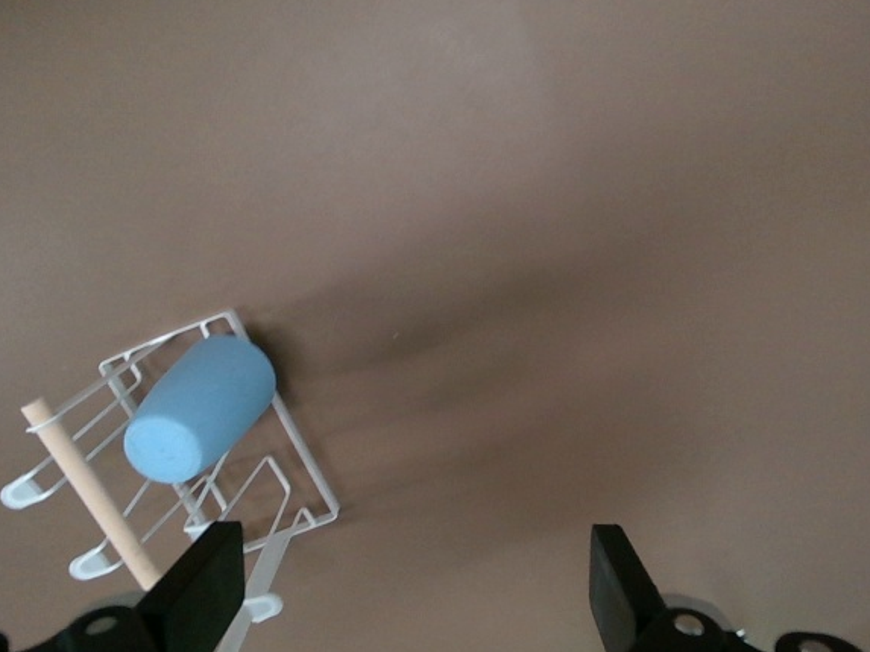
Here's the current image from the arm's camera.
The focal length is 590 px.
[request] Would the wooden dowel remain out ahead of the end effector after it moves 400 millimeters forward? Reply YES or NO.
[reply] NO
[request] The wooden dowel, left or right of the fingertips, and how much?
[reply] Estimate: 225 millimeters left.
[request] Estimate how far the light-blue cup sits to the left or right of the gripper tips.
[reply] That's 164 millimeters left.
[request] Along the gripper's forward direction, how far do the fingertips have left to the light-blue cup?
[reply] 229 millimeters or so.
